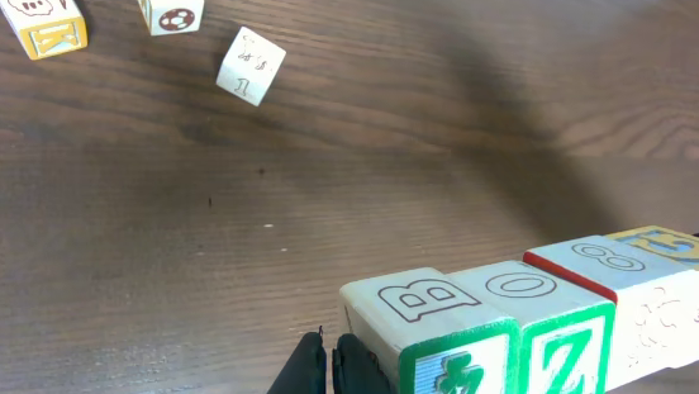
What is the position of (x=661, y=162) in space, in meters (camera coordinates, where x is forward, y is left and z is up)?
(0.487, -0.360, 0.039)

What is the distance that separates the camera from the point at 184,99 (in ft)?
0.82

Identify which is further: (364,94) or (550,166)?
(550,166)

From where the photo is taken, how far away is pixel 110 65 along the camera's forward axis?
23.6 centimetres

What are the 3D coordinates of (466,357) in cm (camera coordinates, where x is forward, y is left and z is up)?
(8.2, -2.3, -3.2)

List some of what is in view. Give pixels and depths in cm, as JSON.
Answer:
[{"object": "green-faced block", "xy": [442, 341], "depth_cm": 7.9}, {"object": "red-edged white block", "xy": [614, 265], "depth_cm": 11.3}]

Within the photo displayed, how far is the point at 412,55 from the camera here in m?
0.35

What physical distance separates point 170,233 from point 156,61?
10.7 cm

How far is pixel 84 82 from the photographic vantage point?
0.743 ft

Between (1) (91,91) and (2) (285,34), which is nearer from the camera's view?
(1) (91,91)

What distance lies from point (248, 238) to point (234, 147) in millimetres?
58

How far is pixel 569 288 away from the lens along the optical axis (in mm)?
104

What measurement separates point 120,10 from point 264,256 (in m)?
0.17

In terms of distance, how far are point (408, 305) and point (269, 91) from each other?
0.726 feet

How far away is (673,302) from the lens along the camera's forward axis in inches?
4.23

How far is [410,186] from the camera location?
0.31 metres

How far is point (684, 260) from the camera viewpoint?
117mm

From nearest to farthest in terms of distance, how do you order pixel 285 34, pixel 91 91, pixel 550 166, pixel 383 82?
pixel 91 91, pixel 285 34, pixel 383 82, pixel 550 166
